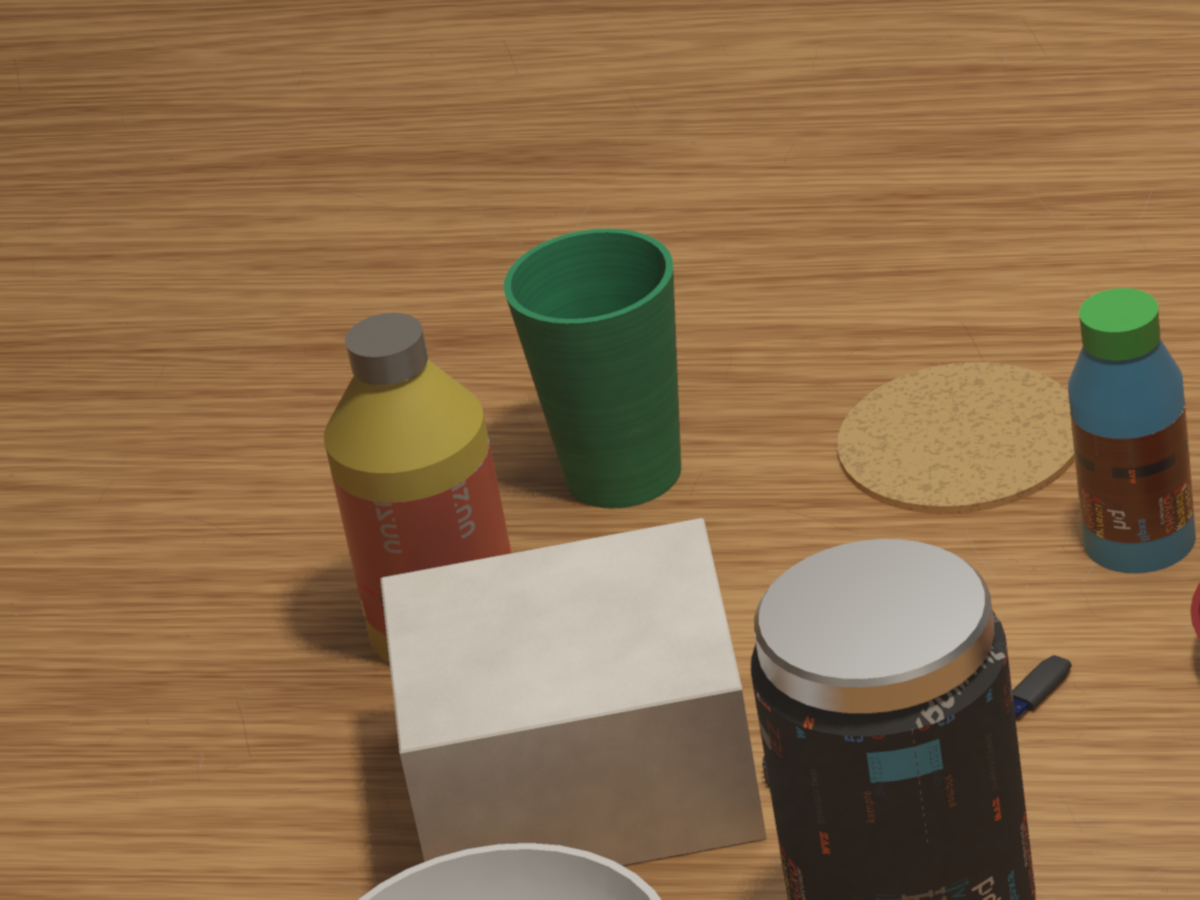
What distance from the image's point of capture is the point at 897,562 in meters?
1.39

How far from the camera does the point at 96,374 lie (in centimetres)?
182.7

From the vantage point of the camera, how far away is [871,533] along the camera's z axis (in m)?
1.64

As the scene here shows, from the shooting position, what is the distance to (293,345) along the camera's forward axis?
5.977ft

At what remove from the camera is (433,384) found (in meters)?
1.56

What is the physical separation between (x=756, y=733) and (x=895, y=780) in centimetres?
19.4

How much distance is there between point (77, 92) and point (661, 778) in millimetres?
701

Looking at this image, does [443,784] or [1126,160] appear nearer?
[443,784]

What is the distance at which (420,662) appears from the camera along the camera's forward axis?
1.50 metres

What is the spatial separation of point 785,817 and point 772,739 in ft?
0.11

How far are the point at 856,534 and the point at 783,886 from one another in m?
0.21

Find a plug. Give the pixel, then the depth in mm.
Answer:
[1040, 683], 1539 mm

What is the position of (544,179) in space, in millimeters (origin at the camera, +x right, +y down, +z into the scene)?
(-26, -126, 1907)

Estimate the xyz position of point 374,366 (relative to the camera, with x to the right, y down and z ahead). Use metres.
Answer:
(-0.086, -0.032, 1.548)

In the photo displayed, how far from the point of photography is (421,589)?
5.035ft

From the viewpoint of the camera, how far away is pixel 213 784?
5.163 feet

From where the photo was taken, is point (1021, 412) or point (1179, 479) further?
point (1021, 412)

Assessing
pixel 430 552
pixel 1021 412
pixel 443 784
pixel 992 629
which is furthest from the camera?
pixel 1021 412
